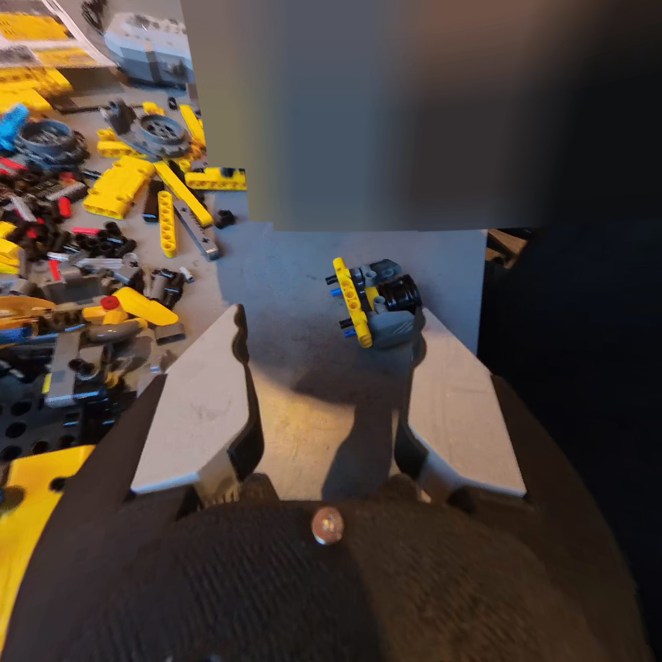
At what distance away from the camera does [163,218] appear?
0.19 meters

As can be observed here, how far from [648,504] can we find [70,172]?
0.43 metres

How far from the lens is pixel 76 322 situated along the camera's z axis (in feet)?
0.43

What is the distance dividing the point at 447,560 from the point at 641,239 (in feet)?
0.63

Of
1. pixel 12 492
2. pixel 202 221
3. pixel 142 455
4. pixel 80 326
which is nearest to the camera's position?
pixel 142 455

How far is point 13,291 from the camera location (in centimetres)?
13.4

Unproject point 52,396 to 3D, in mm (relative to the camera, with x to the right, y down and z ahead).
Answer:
(-105, 25, 105)

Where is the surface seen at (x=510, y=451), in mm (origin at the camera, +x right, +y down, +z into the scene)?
(43, 29, 66)

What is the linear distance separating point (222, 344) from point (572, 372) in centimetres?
19.4

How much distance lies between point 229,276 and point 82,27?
35.6 cm

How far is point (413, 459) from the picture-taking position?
7.1cm

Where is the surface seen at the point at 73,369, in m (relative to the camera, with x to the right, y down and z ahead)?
(-0.096, 0.014, 0.103)

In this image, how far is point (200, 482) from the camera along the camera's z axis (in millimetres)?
61

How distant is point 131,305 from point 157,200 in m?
0.09

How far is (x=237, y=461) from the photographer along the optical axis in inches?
2.70

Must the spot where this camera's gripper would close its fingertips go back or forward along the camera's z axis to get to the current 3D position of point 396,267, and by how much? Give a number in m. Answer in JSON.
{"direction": "forward", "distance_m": 0.048}

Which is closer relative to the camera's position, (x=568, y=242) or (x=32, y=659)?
(x=32, y=659)

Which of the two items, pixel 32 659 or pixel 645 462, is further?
pixel 645 462

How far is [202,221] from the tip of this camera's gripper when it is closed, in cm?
12.0

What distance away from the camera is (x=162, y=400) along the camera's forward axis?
7.9 cm

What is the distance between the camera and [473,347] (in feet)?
0.69

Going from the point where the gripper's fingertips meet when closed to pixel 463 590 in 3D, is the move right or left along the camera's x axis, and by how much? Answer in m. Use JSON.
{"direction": "right", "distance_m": 0.020}

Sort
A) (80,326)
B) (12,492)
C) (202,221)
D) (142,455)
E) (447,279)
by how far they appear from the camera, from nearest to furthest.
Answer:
(142,455)
(12,492)
(80,326)
(202,221)
(447,279)

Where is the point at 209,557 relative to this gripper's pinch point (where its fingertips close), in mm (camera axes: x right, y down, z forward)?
(-20, 52, -106)

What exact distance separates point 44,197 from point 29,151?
3.9 centimetres

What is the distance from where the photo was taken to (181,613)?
4.0cm

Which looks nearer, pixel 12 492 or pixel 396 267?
pixel 12 492
